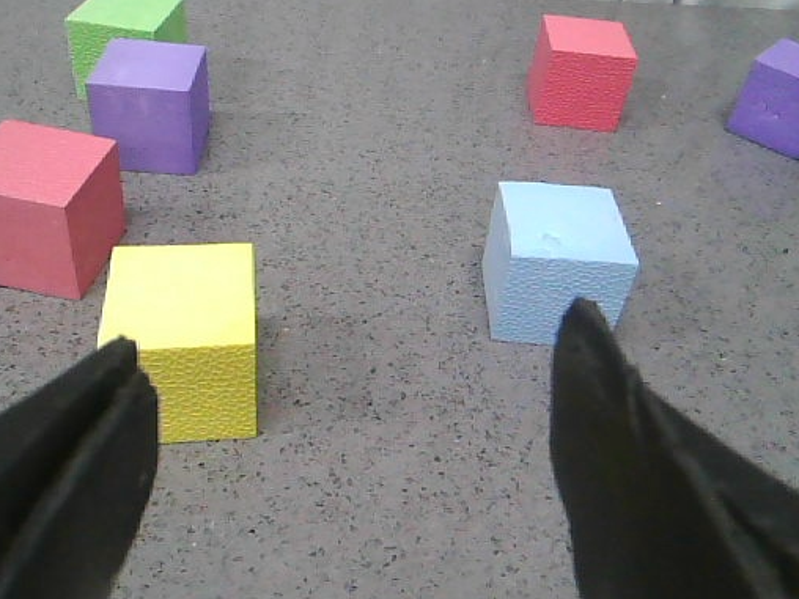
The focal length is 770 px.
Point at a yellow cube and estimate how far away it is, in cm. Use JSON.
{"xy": [176, 299], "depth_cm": 31.6}
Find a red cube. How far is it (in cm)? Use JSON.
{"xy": [33, 198], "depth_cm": 35.8}
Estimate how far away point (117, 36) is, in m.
0.51
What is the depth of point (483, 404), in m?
0.36
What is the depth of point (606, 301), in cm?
37.6
